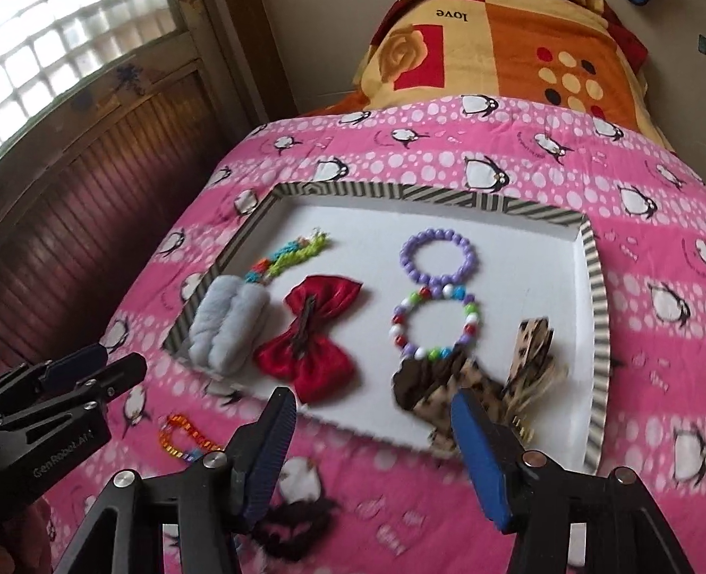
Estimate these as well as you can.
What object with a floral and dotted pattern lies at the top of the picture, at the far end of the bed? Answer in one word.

Pillow

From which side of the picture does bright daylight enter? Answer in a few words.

From the upper left

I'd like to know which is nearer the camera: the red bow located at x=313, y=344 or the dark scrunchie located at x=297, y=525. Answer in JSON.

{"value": "dark scrunchie"}

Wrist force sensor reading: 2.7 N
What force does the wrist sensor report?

2.7 N

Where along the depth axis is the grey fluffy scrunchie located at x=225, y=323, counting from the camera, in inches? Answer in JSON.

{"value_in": 9.5}

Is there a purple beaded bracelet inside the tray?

Yes, a purple beaded bracelet is in the tray.

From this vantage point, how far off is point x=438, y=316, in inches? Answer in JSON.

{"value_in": 9.7}

